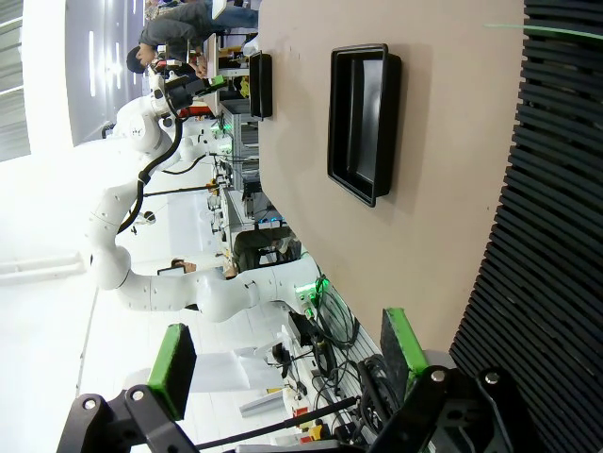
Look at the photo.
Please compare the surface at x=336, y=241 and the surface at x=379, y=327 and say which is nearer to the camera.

In the depth comparison of the surface at x=336, y=241 and the surface at x=379, y=327, the closer one is the surface at x=379, y=327.

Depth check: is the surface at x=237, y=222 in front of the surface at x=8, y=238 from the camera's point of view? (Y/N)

Y

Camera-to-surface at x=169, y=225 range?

The surface at x=169, y=225 sits 2.71 m from the camera.

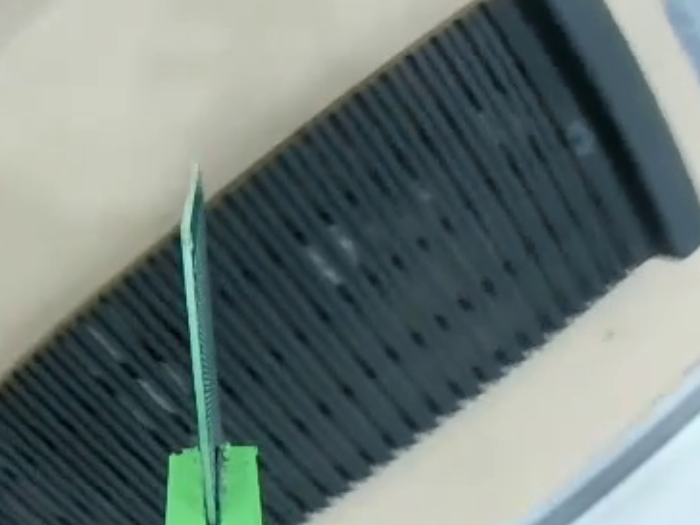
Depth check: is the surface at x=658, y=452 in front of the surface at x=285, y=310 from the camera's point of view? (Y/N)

N

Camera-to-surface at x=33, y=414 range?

The surface at x=33, y=414 sits 0.33 m from the camera.

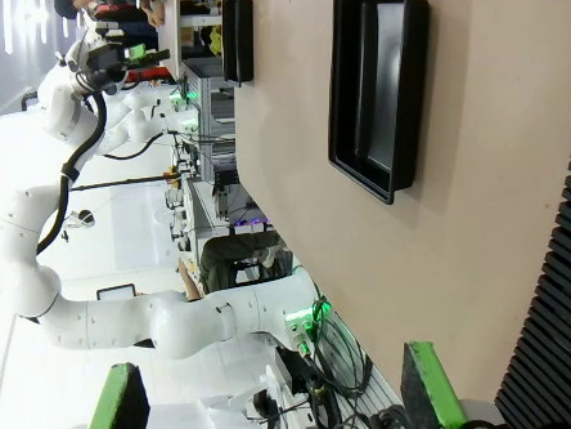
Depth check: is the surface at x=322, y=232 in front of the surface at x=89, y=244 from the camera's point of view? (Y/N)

Y

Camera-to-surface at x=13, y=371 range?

The surface at x=13, y=371 sits 3.20 m from the camera.

